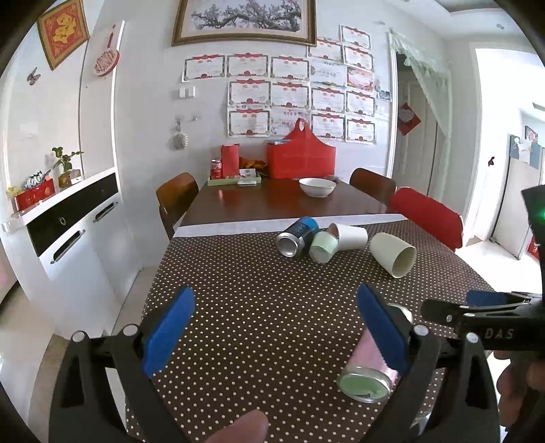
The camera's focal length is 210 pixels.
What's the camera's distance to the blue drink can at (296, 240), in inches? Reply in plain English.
The blue drink can at (296, 240) is at a depth of 18.1 inches.
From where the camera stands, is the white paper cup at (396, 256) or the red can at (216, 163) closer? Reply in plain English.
Of the white paper cup at (396, 256) and the red can at (216, 163), nearest the camera position is the white paper cup.
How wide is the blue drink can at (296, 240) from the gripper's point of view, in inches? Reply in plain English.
From the image, the width of the blue drink can at (296, 240) is estimated at 2.7 inches.
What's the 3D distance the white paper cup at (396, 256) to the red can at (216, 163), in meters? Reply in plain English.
Going straight from the white paper cup at (396, 256) to the red can at (216, 163) covers 1.072 meters.
